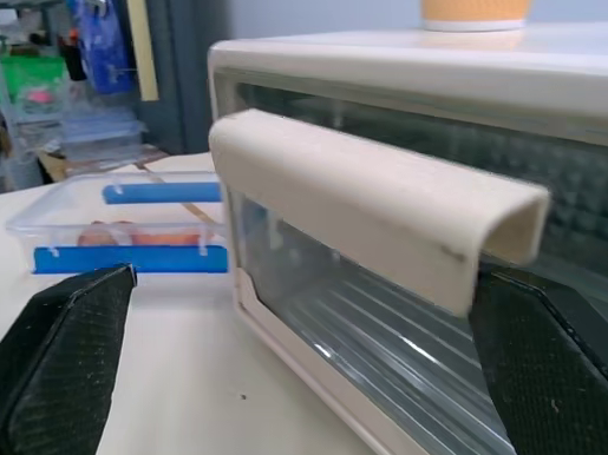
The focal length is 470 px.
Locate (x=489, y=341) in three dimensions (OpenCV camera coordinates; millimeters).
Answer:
(33, 20, 84)

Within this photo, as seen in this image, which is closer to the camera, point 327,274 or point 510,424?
point 510,424

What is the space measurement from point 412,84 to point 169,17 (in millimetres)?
918

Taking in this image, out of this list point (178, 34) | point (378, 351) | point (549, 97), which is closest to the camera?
point (549, 97)

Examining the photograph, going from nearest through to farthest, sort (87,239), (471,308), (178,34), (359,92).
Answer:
(471,308), (359,92), (87,239), (178,34)

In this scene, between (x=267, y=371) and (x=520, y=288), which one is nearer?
(x=520, y=288)

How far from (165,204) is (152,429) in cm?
27.7

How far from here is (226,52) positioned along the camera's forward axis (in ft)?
0.783

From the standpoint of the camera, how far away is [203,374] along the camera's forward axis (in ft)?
0.943

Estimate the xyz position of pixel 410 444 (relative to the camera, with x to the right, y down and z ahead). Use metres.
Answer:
(0.042, 0.087, 0.184)

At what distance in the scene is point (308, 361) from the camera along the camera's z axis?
0.239 m

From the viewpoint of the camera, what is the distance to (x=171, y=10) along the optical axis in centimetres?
92.8

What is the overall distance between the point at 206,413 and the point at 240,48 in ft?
0.648

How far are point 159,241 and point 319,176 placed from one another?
251mm

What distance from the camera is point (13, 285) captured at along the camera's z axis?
0.400 metres

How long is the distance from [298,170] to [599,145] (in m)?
0.078

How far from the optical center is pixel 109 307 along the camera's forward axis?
85 mm

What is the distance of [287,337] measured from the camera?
0.258m

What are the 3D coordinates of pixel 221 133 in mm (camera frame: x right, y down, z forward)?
(-30, -33, 166)

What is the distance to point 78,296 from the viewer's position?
73 mm

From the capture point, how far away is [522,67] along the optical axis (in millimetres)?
126

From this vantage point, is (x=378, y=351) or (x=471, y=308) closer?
(x=471, y=308)

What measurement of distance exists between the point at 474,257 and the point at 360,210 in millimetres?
31
